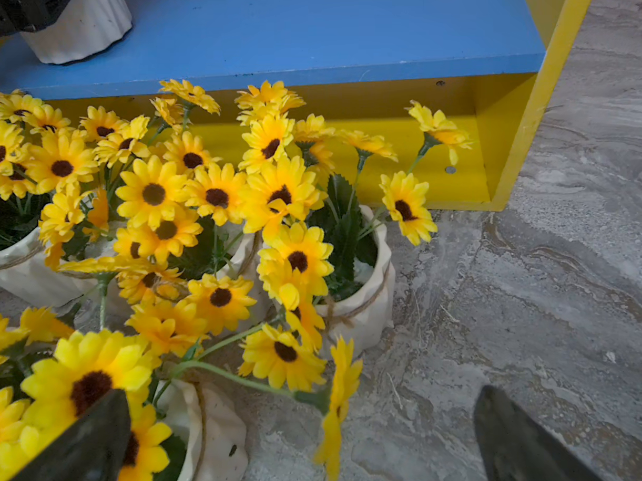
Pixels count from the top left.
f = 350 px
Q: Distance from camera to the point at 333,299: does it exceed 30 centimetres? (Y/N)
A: N
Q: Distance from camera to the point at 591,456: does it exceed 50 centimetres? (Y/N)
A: N
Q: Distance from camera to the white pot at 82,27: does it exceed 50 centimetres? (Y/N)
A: N
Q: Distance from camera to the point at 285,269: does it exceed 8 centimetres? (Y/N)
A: Y
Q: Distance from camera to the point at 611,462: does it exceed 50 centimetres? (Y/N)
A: N
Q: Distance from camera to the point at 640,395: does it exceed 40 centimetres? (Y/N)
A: N
